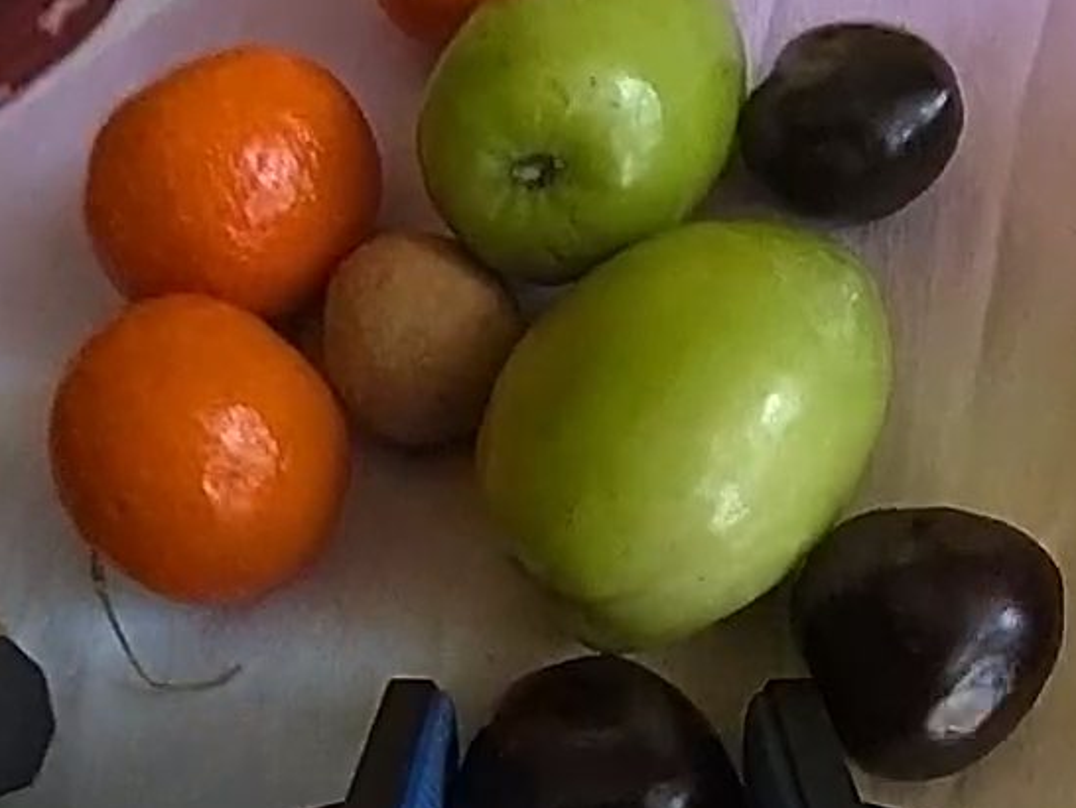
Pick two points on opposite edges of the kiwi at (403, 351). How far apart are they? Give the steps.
Physical span ≈ 2.4 cm
Edge pixels: (365, 432), (455, 245)
Apparent span = √((455 - 365)² + (432 - 245)²) = 208 px
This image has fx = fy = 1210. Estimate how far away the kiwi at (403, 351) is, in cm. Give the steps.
Depth = focal length × physical span / apparent span = 1210 × 2.4 / 208 = 14.0 cm
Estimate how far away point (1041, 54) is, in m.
0.16
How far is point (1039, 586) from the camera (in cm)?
11.5
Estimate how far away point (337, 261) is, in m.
0.15
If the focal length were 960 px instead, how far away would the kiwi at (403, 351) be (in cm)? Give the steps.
Depth = focal length × physical span / apparent span = 960 × 2.4 / 208 = 11.1 cm
